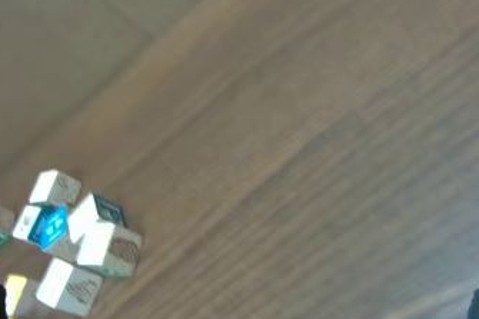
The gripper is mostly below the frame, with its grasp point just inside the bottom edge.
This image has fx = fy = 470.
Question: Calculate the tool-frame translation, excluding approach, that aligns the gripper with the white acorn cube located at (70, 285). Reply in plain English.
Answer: You'd move 13.0 cm left and 16.6 cm down.

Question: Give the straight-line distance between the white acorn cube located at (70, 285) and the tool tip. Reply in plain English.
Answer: I'd put it at 28.0 cm.

